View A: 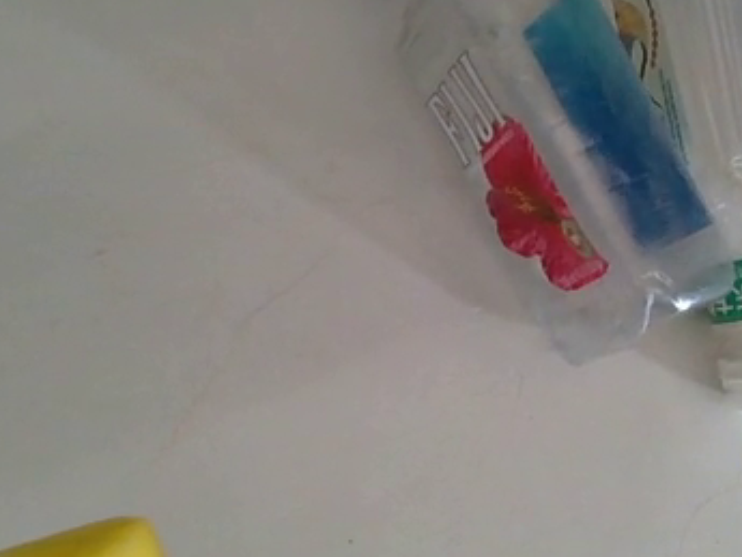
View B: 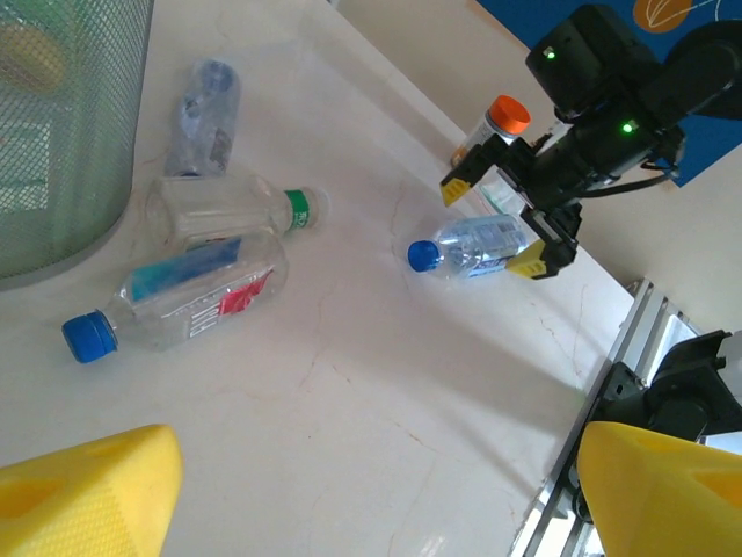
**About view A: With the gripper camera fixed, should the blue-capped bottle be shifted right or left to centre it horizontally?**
left

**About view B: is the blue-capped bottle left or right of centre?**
left

